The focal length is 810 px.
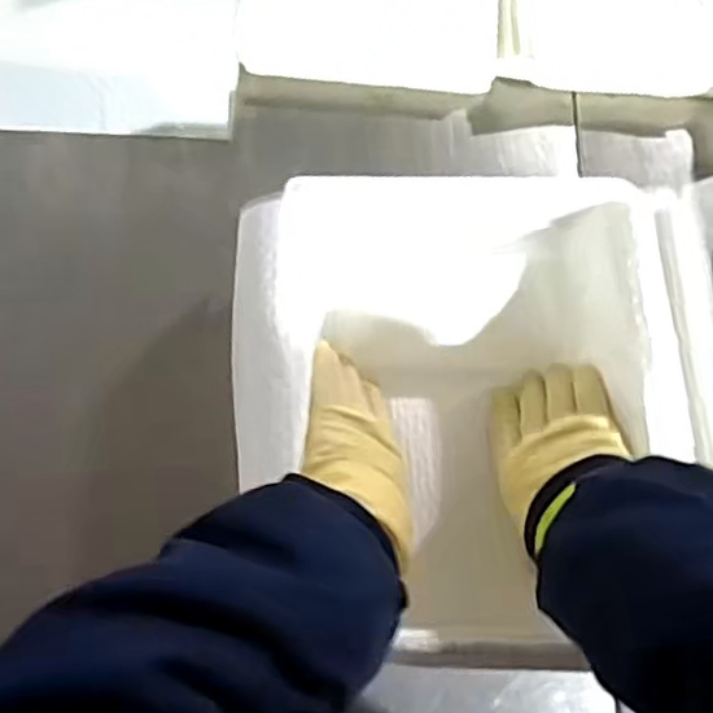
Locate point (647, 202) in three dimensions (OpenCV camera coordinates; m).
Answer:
(0.181, -0.097, 0.528)

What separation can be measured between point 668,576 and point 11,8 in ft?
2.145

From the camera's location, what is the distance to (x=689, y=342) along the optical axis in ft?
1.649

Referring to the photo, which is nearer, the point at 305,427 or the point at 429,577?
the point at 305,427

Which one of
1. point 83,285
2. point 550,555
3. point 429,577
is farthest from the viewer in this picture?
point 83,285

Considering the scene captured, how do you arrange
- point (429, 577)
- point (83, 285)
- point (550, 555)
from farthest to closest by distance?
1. point (83, 285)
2. point (429, 577)
3. point (550, 555)

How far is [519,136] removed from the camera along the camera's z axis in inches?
26.70

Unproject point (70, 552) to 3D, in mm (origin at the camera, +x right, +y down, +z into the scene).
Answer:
(-219, 149, 604)

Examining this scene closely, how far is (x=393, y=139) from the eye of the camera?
0.675 meters

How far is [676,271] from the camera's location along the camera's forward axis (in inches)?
20.07

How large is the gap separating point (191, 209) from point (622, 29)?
389 mm

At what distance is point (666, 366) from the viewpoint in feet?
1.628

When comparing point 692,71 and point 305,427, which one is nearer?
point 305,427

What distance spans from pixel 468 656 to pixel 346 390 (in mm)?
183

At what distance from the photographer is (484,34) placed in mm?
680

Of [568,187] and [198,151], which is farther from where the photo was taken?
[198,151]

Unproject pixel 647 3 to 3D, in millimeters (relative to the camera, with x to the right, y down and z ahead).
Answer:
(241, -296, 701)

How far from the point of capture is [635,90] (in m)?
0.691

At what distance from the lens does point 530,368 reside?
0.605m

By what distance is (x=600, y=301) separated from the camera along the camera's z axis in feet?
1.792

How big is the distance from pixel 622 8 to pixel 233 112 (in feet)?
1.106

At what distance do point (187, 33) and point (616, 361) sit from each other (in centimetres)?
42.9

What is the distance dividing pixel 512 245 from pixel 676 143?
0.203m
